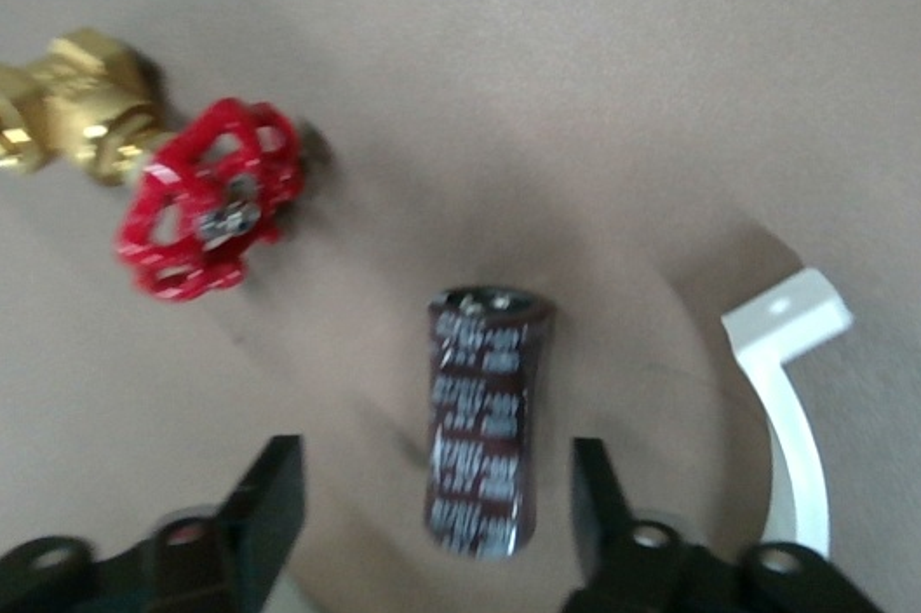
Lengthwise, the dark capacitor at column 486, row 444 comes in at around 66 mm.
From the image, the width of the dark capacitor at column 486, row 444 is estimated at 24 mm.
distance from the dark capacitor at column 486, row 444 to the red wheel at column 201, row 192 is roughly 85 mm
